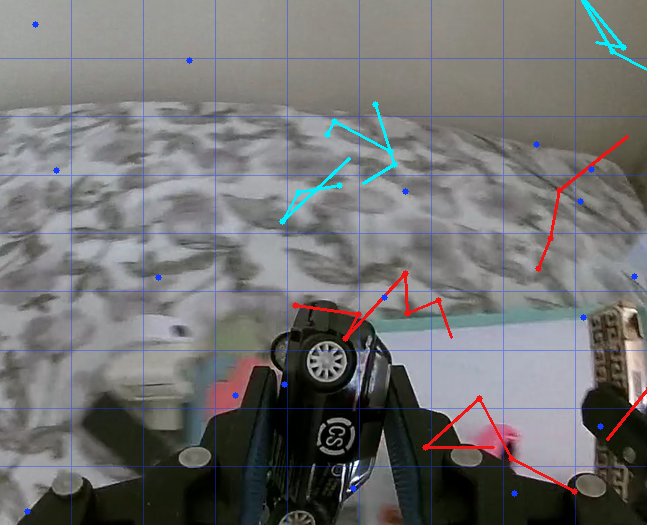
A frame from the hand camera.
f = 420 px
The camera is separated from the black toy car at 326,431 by 0.10 meters.
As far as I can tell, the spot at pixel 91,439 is 0.24 meters from the camera.
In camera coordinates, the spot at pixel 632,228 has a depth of 0.42 meters.
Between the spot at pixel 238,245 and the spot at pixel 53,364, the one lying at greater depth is the spot at pixel 238,245.
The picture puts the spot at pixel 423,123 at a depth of 0.48 meters.
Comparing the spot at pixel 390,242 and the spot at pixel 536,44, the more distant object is the spot at pixel 536,44.
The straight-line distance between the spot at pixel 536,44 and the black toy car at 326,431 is 0.52 meters.
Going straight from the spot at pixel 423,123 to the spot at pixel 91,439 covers 0.47 meters.
